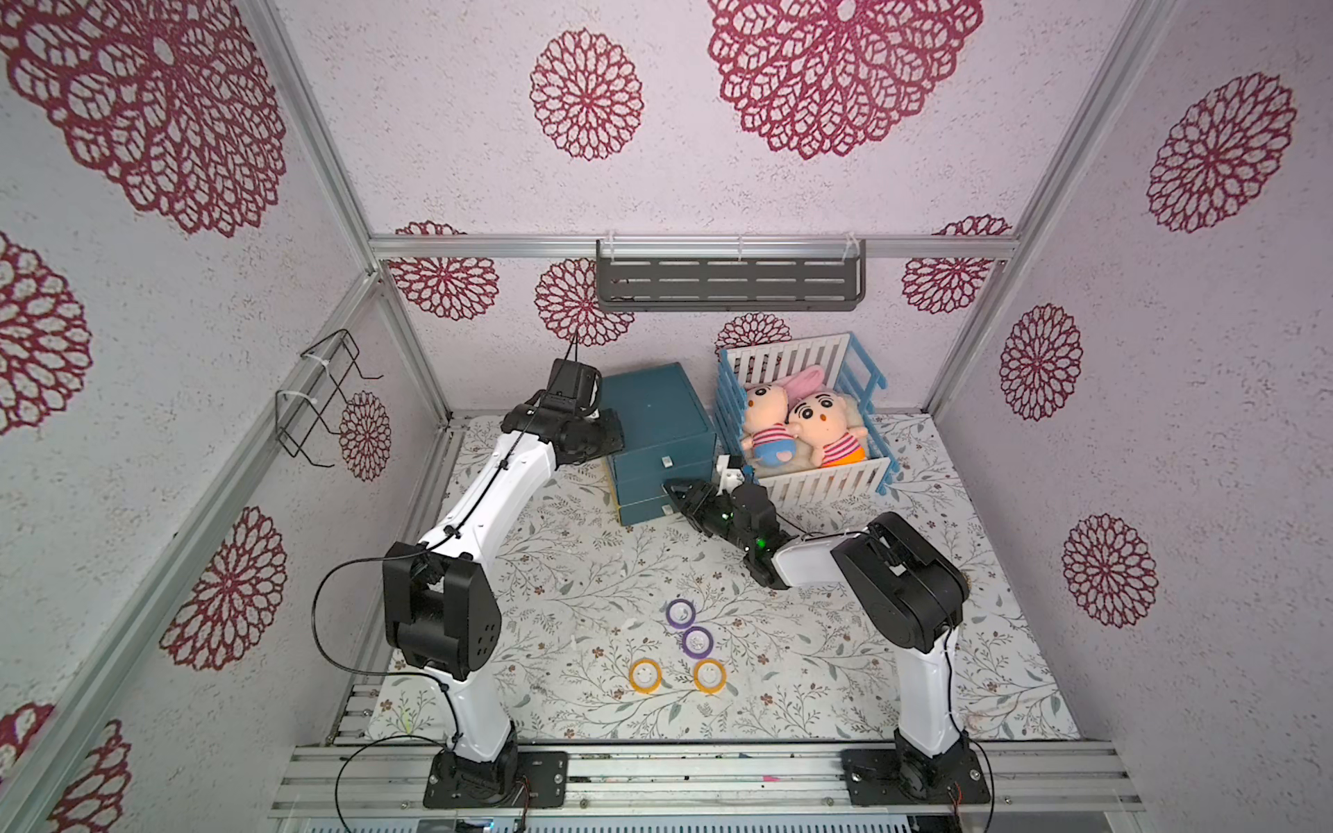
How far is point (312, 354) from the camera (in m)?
0.81
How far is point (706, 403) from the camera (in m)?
1.25
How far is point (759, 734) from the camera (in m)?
0.80
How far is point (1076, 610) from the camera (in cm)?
85.3
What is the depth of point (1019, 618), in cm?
91.5
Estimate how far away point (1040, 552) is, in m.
0.94
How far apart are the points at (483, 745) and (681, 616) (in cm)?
39.5
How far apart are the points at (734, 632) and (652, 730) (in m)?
0.21
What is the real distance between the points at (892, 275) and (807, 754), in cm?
88.6
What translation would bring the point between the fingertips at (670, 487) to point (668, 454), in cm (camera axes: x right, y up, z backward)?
-0.3, 6.1, 3.8
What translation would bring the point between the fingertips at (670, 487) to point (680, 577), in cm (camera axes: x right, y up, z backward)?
2.0, -16.9, -1.4
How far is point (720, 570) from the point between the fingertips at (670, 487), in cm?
18.4
